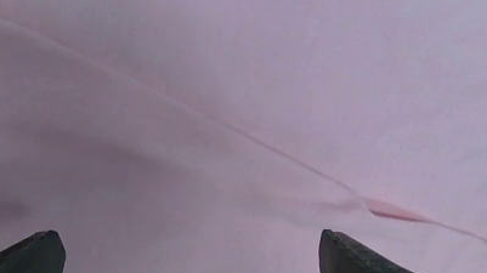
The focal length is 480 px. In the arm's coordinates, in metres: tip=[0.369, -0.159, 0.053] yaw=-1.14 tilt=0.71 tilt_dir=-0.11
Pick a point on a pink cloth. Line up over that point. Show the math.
Pink cloth: pixel (187, 81)
Going straight down, the gripper lands at: (152, 203)
Gap right in the picture: about 0.015 m
Gap up in the picture: about 0.045 m
Picture right, in the arm's axes = (cos(yaw), sin(yaw)) = (cos(-1.14), sin(-1.14)) = (0.418, -0.909)
Picture up, in the arm's axes = (-sin(yaw), cos(yaw)) = (0.909, 0.418)
Move = gap right * picture right + gap up * picture up = 0.015 * (0.418, -0.909) + 0.045 * (0.909, 0.418) = (0.047, 0.005) m
Goal = tip + move = (0.369, -0.159) + (0.047, 0.005) = (0.416, -0.154) m
Length of the move = sqrt(0.047^2 + 0.005^2) = 0.047 m
Lined up already (within 0.02 m)? 0.047 >= 0.02, so no
